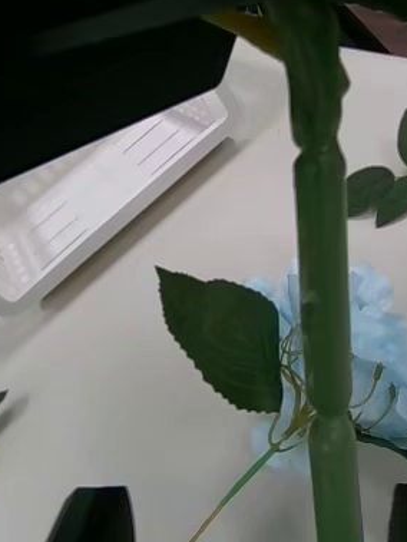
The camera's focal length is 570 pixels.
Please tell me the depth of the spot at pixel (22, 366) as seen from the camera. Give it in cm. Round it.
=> 62 centimetres
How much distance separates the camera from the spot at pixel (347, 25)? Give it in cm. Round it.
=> 109 centimetres
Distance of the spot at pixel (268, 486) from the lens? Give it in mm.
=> 384 millimetres
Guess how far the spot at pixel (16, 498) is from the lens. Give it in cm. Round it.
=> 51 centimetres
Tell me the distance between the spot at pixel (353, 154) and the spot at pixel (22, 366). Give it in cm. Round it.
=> 41 centimetres
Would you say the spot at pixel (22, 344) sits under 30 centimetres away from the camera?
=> no
